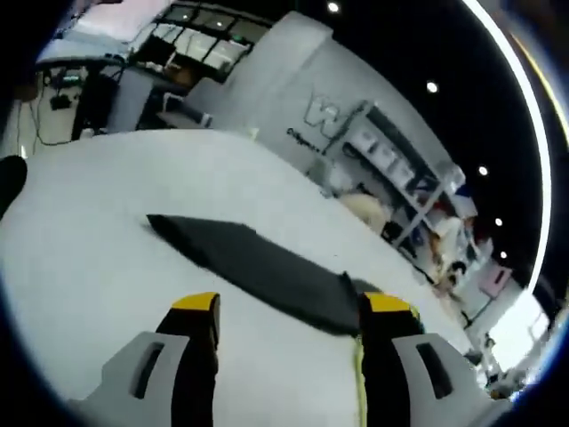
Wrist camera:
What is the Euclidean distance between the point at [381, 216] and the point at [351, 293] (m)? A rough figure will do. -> 1.45 meters
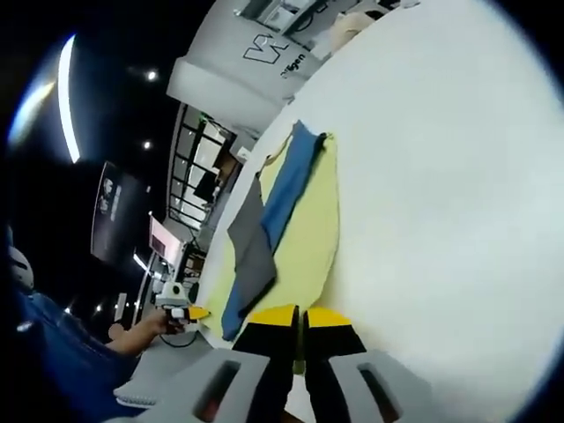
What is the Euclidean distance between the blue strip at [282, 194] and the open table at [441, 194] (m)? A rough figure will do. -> 0.22 meters
